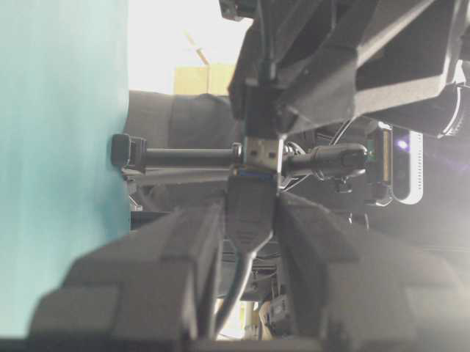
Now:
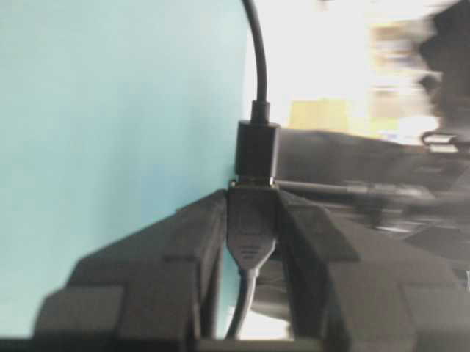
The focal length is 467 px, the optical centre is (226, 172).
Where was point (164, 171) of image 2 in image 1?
[25, 150]
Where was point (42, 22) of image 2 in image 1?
out of view
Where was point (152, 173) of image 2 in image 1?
[10, 154]
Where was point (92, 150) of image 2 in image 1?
out of view
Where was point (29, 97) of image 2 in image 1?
out of view
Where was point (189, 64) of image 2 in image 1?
[41, 32]
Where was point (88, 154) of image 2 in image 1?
out of view
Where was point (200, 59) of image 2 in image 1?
[54, 26]
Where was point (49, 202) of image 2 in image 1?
out of view
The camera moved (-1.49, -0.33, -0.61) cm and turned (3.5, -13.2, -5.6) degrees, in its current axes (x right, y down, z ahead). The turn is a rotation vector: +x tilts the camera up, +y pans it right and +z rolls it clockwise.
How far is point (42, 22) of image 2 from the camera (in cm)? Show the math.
In image 1: out of view, so can't triangulate
Depth by eye ≈ 26.1 cm
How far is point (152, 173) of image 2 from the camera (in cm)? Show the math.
In image 1: (10, 154)
Lens distortion: small
Corrected for the turn = (10, 154) rotated by (-3.5, 13.2, 5.6) degrees = (131, 168)
Shift in x = 131 - 152 = -21 px
Pixels from centre = 131 - 226 = -95 px
Depth = (focal length · move right - pixels from centre · move ahead) / shift = (467 · (-1.49) - (-95) · (-0.61)) / (-21) = (-695.83 - 57.95) / (-21) = -753.78 / (-21) = 35.9 cm
